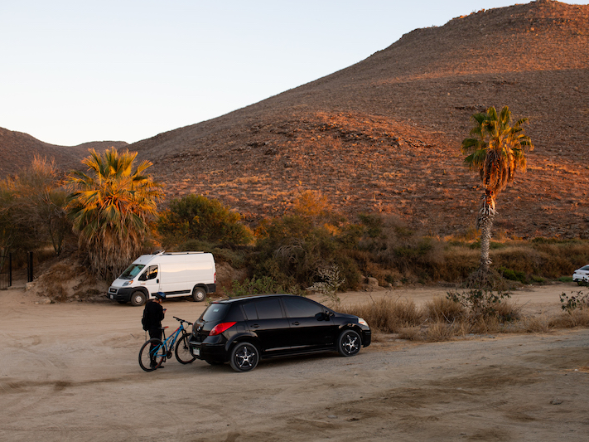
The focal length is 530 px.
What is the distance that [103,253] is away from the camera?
2481 cm

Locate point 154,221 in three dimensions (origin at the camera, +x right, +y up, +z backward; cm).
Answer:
(-810, -5, -3093)

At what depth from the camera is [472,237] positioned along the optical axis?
38.7m

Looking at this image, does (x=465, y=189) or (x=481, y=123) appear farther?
(x=465, y=189)

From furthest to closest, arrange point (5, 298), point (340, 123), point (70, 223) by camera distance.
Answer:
point (340, 123), point (70, 223), point (5, 298)

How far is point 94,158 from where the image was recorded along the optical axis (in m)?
25.1

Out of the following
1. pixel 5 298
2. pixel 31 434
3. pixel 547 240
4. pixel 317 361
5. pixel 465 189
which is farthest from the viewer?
pixel 465 189

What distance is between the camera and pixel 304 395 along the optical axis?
28.4 ft

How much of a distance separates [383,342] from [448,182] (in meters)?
37.6

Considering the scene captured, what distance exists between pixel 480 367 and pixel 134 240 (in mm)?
19215

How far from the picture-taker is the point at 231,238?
3032 cm

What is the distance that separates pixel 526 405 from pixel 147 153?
7186 cm

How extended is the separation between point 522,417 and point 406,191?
41664mm

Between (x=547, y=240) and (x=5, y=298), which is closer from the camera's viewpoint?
(x=5, y=298)

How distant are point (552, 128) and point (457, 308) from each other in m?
54.1

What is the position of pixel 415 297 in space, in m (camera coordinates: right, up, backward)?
(5.84, -3.68, -25.68)

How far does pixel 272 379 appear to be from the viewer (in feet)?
33.0

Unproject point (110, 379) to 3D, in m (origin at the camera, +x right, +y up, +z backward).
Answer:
(-3.65, -3.14, -10.62)

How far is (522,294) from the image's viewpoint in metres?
26.3

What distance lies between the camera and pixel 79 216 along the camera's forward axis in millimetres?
24037

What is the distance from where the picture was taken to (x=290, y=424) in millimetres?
7110

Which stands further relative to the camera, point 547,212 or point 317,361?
point 547,212

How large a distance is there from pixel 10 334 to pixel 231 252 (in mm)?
13176
